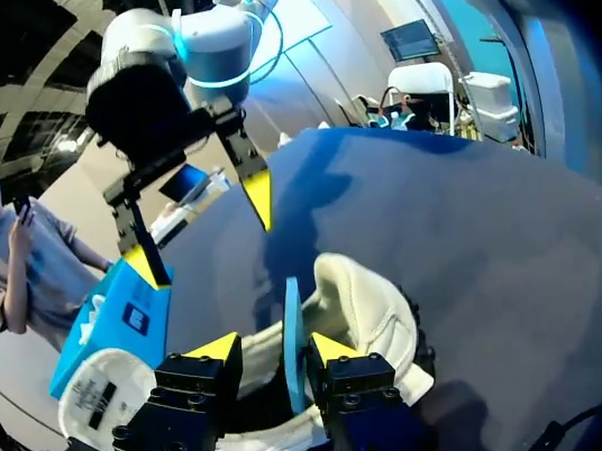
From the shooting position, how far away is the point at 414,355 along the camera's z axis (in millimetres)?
127

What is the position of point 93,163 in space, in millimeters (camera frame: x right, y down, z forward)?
(-2019, -685, 1633)

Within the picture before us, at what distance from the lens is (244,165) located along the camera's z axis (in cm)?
15.4

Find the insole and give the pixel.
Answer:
(293,346)

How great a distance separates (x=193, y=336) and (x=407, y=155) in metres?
0.47

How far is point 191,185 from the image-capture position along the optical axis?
5.433 ft

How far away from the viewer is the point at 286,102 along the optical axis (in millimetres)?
1877

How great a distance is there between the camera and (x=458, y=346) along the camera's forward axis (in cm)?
13.9

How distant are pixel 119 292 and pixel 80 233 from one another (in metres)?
2.31

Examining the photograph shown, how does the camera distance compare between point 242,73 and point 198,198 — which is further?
point 198,198

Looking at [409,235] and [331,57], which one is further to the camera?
[331,57]

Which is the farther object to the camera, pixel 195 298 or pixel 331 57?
pixel 331 57

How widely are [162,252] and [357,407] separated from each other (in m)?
0.92

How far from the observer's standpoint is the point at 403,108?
0.95m

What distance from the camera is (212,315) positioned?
0.34 meters

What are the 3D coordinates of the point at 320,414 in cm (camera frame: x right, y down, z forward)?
(1.1, 8.1, 7.9)

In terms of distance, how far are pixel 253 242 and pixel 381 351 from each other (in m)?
0.37

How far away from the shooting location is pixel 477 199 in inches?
8.96
